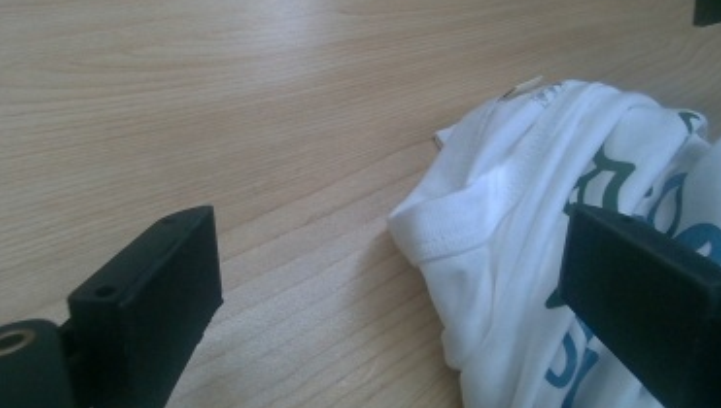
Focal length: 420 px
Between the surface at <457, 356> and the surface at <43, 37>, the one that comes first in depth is the surface at <457, 356>.
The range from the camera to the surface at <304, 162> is 7.0 in.
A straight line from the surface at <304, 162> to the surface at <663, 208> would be 5.0 in long.
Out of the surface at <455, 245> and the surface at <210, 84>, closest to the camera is the surface at <455, 245>.
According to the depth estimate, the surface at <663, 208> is 5.0 in from the camera.
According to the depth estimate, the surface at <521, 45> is 10.7 in from the camera.
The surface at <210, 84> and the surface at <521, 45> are 7.7 in apart.
